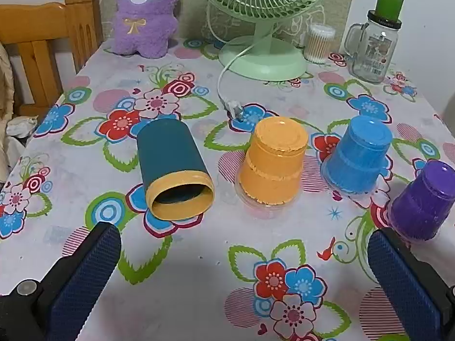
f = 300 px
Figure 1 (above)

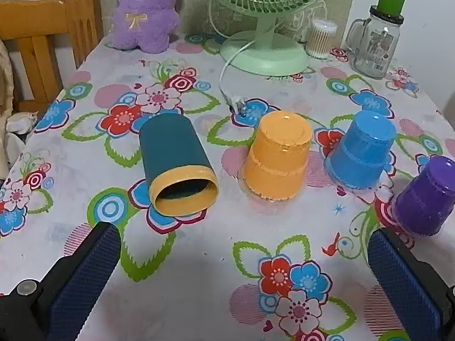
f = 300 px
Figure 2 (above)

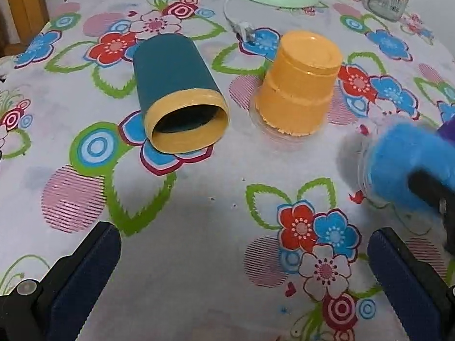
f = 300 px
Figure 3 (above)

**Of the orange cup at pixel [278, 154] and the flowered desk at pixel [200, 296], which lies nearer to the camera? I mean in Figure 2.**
The flowered desk is in front.

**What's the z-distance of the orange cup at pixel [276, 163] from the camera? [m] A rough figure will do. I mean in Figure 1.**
Roughly 0.28 m.

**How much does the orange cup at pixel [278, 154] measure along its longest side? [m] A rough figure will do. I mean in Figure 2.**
Around 0.09 m long.

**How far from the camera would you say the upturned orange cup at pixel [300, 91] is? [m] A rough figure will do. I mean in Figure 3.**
Around 0.23 m.

